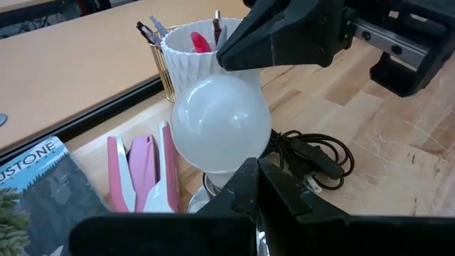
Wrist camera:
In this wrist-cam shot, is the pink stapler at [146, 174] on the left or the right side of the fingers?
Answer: left
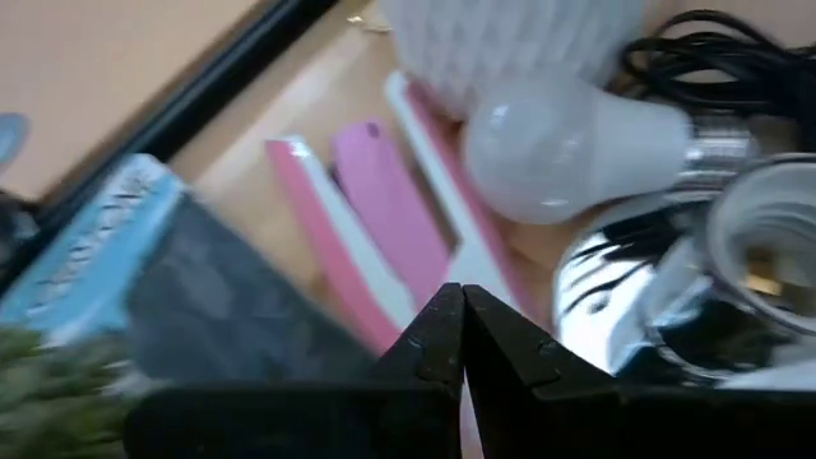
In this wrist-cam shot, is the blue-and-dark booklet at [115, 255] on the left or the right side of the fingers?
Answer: left
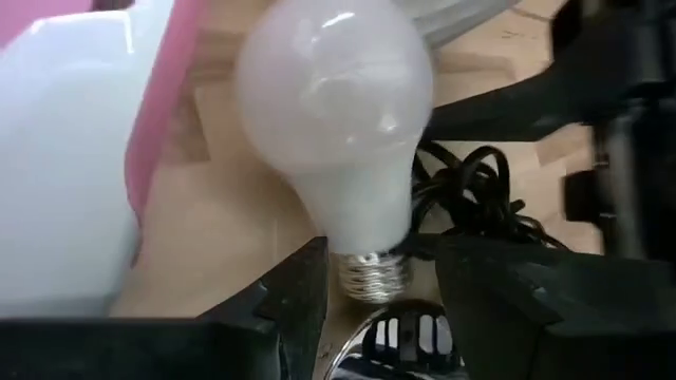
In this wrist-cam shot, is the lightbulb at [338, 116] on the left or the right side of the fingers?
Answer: left
